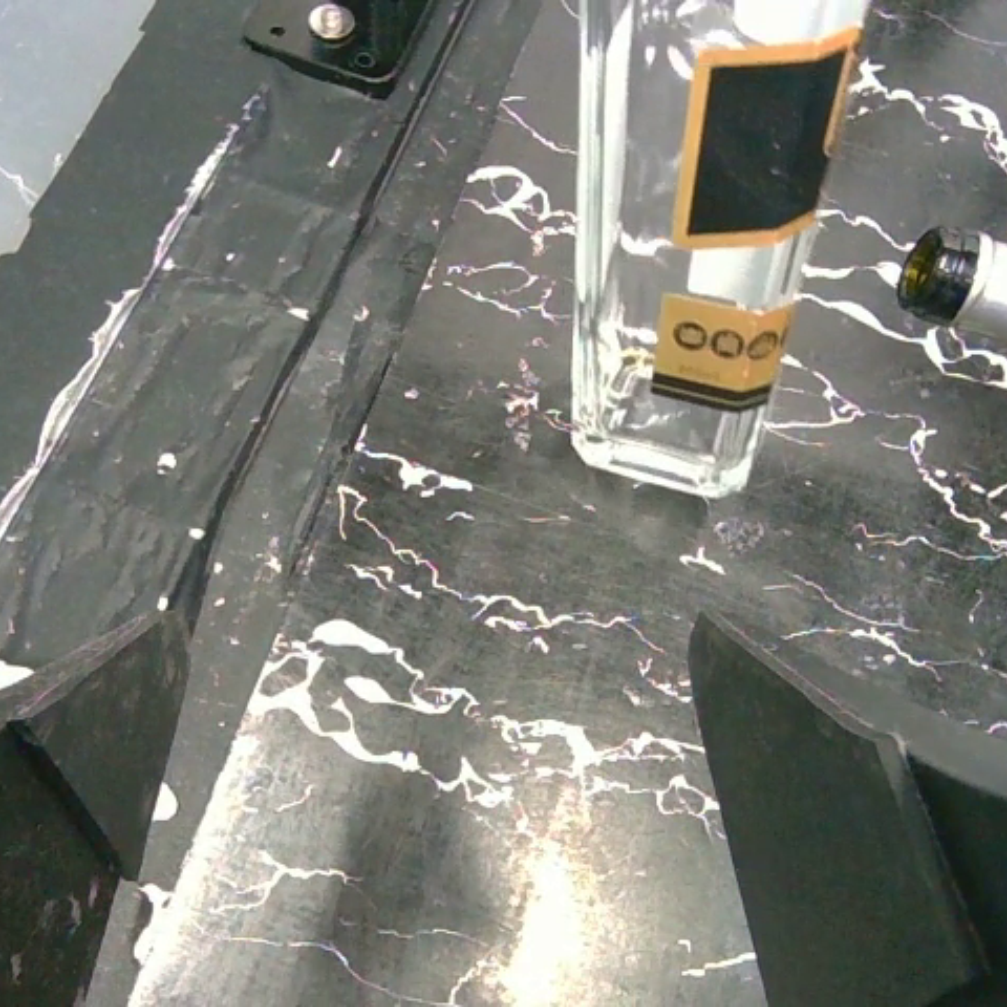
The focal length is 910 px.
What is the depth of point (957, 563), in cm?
33.6
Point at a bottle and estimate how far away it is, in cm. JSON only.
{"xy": [716, 74], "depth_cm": 20.2}
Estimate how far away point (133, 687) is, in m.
0.125
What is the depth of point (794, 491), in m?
0.341
